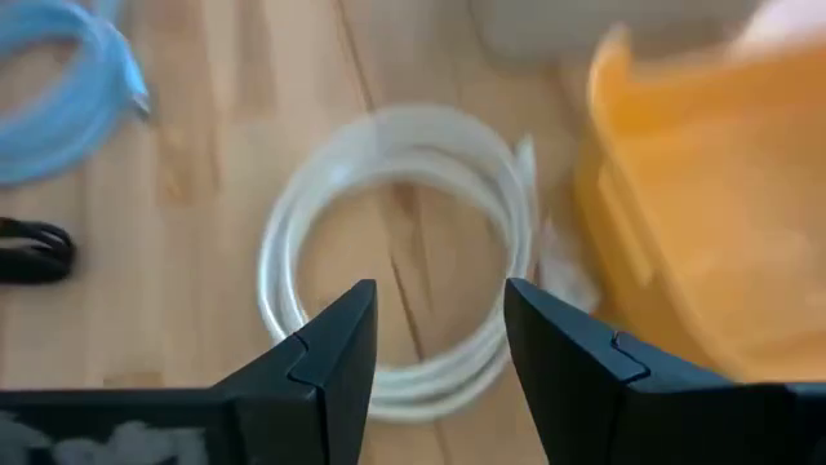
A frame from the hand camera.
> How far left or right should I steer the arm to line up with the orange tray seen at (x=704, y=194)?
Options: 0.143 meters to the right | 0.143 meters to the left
0.143 meters to the right
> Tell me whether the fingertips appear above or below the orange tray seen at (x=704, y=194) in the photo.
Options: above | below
below
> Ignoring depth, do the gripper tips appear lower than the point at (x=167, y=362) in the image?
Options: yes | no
no
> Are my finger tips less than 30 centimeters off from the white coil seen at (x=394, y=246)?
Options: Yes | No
Yes
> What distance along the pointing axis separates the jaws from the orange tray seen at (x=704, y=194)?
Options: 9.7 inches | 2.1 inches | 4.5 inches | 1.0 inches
4.5 inches
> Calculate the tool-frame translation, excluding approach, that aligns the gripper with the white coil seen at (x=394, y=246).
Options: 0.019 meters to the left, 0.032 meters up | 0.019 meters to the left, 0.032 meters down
0.019 meters to the left, 0.032 meters down
